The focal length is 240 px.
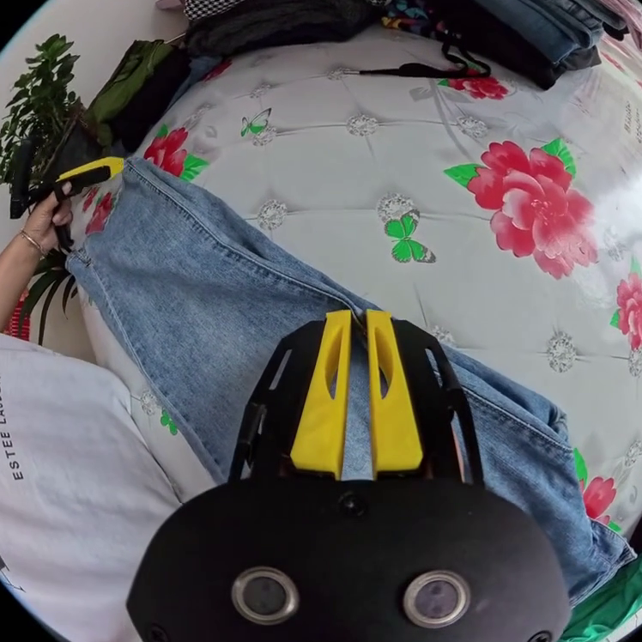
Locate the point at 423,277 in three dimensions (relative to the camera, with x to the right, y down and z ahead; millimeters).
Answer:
(112, -48, 245)

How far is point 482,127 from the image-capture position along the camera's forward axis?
0.727ft

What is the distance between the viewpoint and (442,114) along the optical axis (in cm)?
24.0

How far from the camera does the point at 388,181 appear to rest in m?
0.26

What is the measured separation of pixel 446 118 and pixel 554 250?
0.23 metres

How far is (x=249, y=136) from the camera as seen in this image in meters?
0.34

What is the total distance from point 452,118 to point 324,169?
20.5 cm

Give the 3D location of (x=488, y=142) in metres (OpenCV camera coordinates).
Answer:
(0.221, -0.245, 0.220)

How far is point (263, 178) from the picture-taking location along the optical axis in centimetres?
31.7

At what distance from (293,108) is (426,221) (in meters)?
0.31

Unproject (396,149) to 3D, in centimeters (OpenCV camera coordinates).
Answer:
(9.4, -22.6, 26.0)

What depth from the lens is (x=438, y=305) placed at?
9.39 inches

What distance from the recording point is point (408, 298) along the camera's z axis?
0.816ft

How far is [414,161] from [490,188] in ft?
0.33

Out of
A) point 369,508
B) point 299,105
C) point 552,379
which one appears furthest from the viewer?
point 299,105

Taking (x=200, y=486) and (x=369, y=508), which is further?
(x=200, y=486)

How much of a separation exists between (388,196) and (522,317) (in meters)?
0.21

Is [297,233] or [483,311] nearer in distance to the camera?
[483,311]

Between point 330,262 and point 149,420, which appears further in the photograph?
point 149,420

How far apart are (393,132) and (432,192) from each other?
0.11 metres

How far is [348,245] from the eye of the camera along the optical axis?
273 mm

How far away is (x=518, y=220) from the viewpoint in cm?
21.0

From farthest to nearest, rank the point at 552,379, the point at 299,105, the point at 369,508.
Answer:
the point at 299,105 > the point at 552,379 > the point at 369,508
